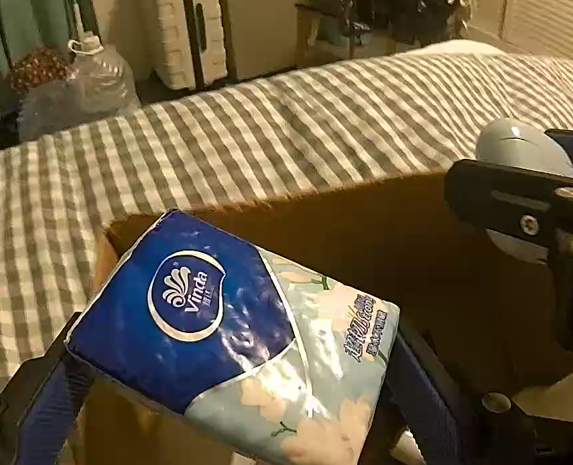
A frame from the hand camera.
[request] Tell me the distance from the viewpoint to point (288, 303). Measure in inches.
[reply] 3.8 inches or so.
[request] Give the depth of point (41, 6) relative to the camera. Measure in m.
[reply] Approximately 1.544 metres.
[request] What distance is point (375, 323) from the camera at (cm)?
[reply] Somewhere near 10.1 centimetres.
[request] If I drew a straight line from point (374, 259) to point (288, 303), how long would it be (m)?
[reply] Best guess: 0.117 metres.
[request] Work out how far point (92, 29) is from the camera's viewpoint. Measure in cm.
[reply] 169.2 centimetres, roughly.
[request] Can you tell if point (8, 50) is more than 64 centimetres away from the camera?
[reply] Yes.
